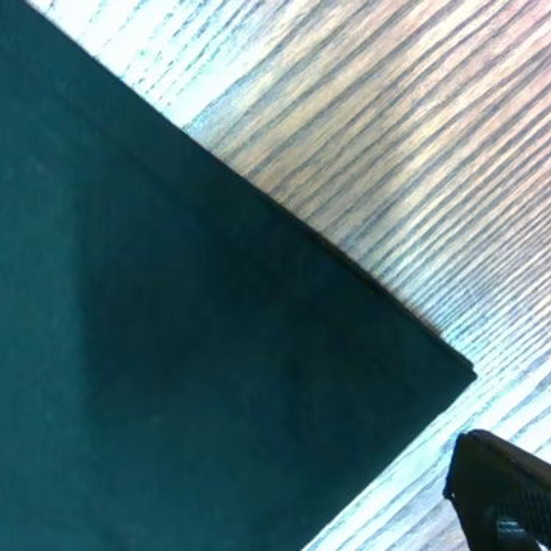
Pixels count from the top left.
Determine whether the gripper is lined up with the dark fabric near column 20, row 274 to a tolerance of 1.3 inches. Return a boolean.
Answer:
false
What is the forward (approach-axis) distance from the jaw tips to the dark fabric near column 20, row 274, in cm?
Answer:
Looks like 9.4 centimetres.
